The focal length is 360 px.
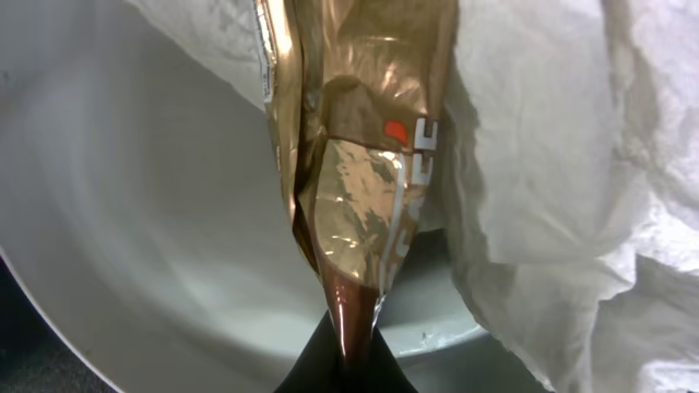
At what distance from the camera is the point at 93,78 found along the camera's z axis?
0.103 m

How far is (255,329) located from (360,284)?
0.052m

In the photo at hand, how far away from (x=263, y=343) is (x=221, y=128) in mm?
65

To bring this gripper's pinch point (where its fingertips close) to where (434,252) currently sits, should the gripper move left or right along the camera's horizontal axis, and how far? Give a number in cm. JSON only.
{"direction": "right", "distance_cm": 2.4}

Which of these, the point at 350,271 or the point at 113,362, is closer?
the point at 350,271

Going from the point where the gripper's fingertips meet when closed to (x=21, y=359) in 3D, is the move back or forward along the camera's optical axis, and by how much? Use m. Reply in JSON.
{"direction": "forward", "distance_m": 0.034}

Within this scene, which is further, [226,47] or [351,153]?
[226,47]

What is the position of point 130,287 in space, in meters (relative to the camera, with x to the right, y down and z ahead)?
(-0.066, 0.028, 0.107)

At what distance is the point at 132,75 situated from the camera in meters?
0.103

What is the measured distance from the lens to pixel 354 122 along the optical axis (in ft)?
0.242

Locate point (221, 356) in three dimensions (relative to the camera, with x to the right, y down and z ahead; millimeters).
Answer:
(-38, 48, 106)

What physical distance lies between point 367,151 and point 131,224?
3.20 inches

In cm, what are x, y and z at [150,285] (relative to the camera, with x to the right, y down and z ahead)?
(-6.1, 2.8, 10.9)

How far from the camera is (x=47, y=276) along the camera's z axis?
9.9 cm

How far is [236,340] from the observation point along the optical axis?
4.25 inches

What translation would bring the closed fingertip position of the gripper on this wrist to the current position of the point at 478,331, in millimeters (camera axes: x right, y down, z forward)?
(37, 3, 3)

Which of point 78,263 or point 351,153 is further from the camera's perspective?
point 78,263

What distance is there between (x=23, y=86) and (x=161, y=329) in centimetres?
7.9

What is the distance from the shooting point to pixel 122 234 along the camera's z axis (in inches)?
4.28

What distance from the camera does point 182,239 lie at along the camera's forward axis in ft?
0.354

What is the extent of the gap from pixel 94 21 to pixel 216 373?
10.8 cm

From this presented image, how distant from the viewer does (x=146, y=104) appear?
0.341 feet

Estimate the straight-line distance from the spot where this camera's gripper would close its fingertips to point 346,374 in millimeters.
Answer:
24

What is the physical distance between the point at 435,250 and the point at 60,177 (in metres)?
0.111

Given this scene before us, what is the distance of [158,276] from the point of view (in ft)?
0.358
